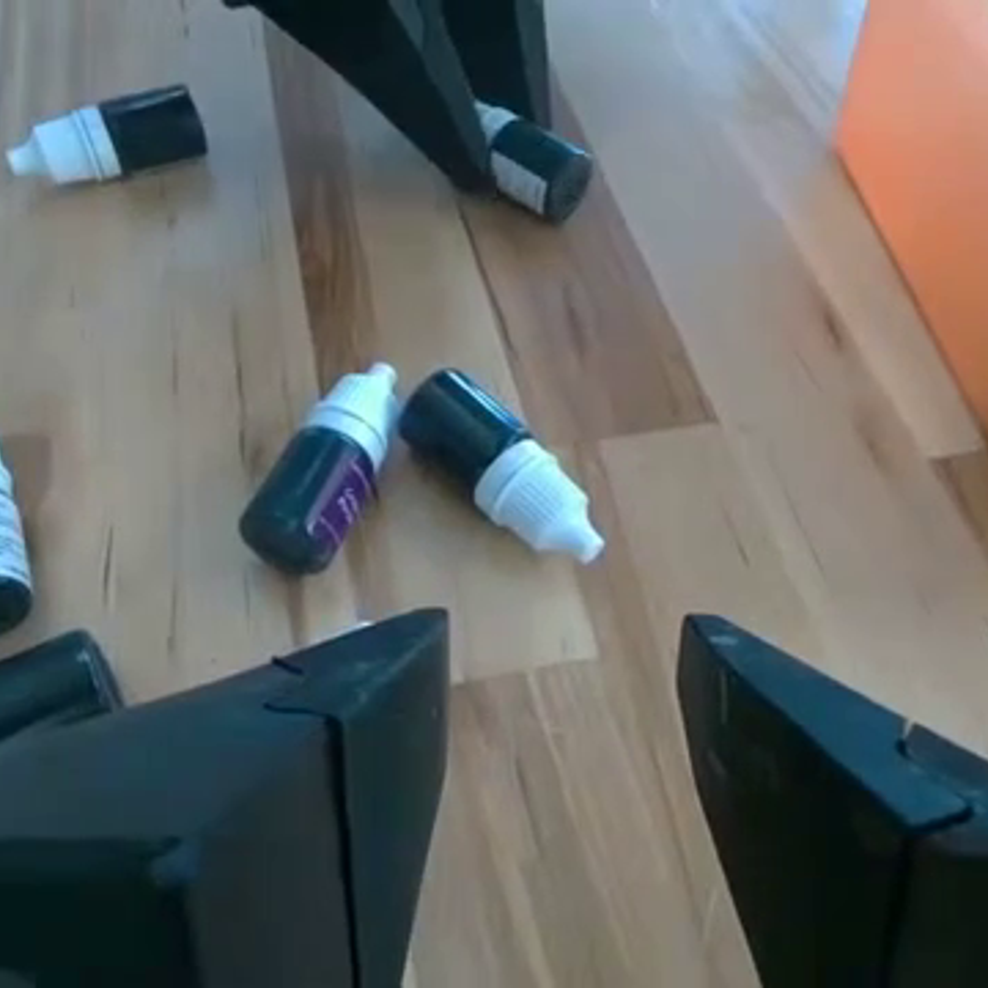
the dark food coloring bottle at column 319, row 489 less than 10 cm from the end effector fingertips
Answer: yes
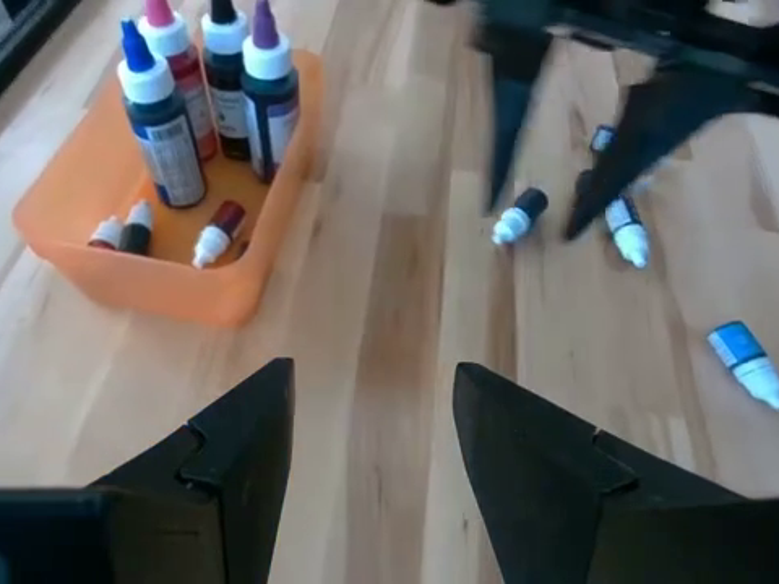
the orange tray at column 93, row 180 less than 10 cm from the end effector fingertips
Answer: no
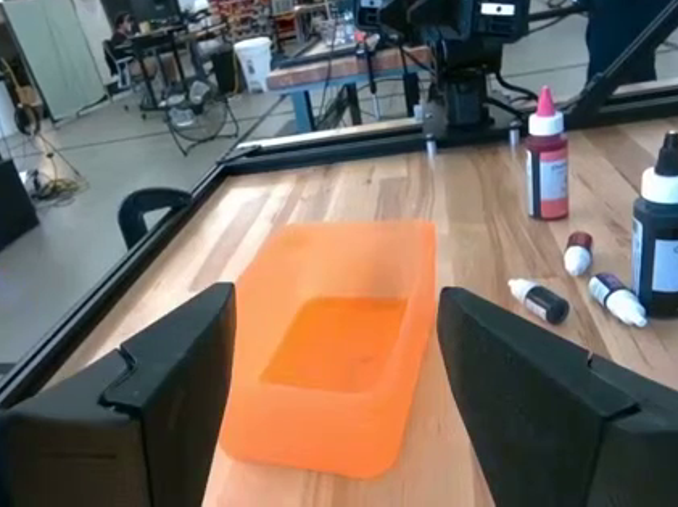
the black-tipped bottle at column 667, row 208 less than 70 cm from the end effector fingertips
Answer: yes
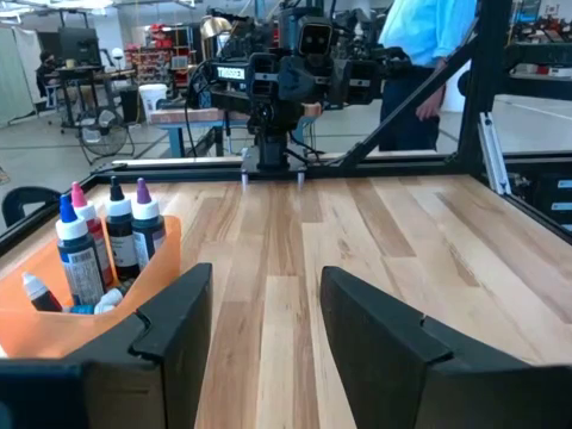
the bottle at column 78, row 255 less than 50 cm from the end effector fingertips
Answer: yes
